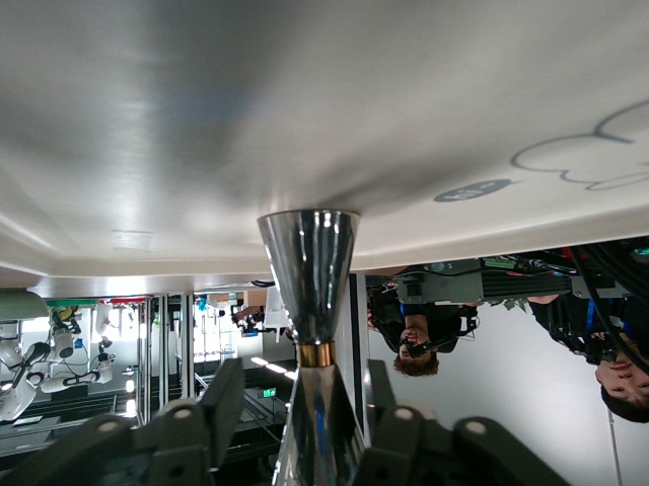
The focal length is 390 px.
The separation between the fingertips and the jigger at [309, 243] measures 0.07 m.
